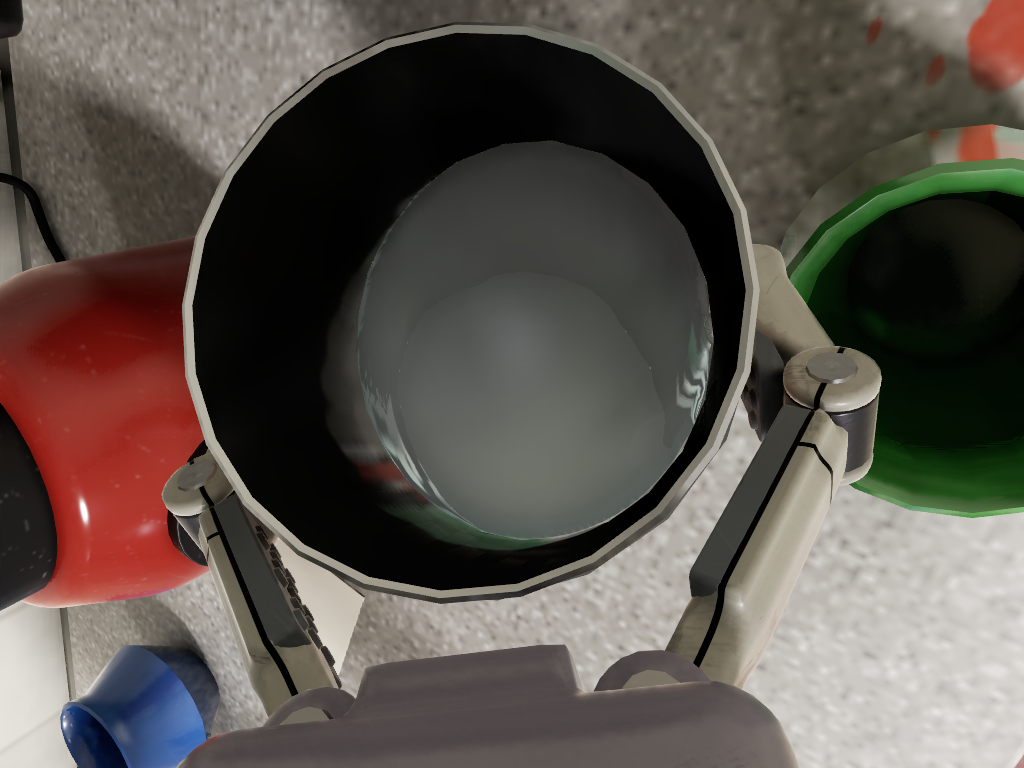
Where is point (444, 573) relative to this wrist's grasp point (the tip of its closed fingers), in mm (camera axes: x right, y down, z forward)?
(-9, 33, -37)

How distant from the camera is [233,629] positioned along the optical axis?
0.09 meters

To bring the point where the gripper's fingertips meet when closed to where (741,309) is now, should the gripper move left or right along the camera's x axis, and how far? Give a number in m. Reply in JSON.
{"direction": "right", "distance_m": 0.028}

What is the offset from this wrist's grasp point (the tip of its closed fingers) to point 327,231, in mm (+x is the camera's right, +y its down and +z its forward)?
(-32, -19, -10)

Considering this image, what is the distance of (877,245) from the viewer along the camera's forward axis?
0.769 ft

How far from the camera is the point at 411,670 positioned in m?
0.07

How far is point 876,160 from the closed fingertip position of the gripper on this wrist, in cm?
12.8

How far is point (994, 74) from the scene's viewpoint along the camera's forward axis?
8.28 inches

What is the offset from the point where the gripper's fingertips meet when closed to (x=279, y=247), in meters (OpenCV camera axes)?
(-0.036, -0.015, -0.020)

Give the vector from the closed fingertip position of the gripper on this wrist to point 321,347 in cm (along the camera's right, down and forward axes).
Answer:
(-3.5, 0.0, 0.1)

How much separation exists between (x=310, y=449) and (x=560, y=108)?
67 mm

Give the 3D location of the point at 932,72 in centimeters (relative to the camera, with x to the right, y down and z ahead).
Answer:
(13.2, -9.8, 21.7)

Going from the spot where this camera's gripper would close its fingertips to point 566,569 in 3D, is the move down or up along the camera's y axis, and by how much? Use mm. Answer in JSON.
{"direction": "down", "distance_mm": 28}

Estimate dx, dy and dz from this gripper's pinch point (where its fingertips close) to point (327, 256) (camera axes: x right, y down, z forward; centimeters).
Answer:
(-3.3, -1.6, -0.6)

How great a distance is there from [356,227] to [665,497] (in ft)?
0.26

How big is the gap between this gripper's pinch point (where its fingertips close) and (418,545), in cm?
4.1

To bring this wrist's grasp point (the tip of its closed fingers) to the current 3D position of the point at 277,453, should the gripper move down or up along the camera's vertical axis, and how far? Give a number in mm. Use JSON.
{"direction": "down", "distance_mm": 17}

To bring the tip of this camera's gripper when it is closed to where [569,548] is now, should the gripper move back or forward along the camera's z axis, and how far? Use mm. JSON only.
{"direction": "back", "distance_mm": 27}

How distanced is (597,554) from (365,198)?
77 millimetres

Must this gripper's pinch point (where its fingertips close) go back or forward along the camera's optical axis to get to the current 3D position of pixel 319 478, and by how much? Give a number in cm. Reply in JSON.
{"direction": "back", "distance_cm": 2.0}
